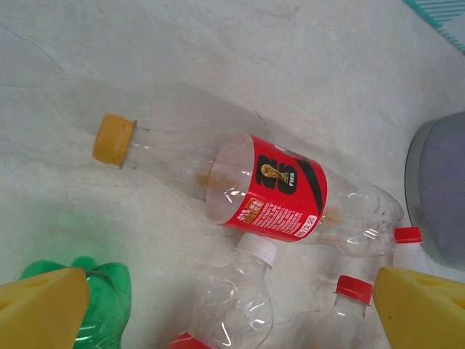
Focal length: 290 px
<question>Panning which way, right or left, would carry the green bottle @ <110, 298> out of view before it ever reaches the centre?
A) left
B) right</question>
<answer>B) right</answer>
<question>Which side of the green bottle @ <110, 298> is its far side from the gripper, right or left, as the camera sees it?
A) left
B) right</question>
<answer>A) left</answer>
